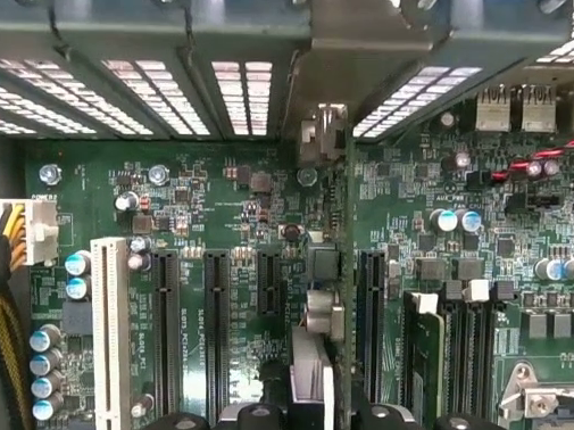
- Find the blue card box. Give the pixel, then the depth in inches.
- Not in frame
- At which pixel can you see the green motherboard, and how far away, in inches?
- (232, 224), 7 inches
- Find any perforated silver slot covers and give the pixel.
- (186, 98)
